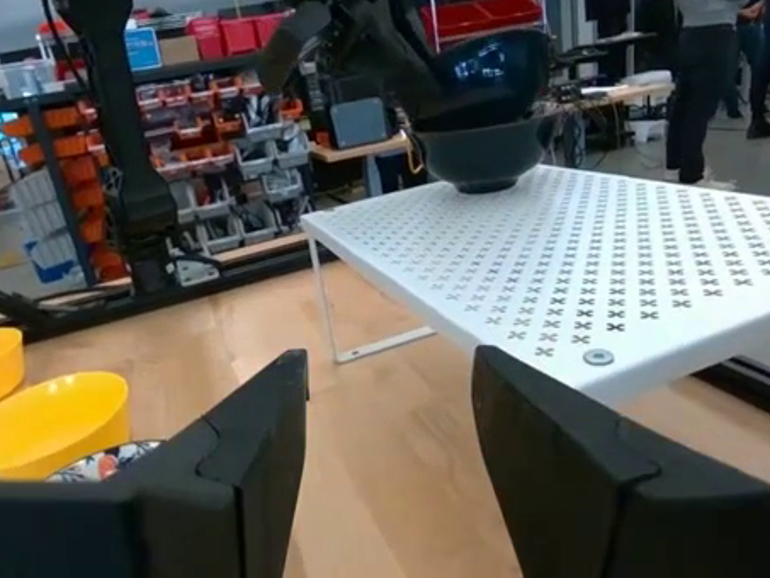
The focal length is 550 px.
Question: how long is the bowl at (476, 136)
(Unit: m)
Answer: It's about 0.084 m long.

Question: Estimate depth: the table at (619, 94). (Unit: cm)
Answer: Estimated at 277.0 cm.

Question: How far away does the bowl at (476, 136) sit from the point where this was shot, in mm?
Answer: The bowl at (476, 136) sits about 381 mm away.

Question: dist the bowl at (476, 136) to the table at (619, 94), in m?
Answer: Best guess: 2.862 m.

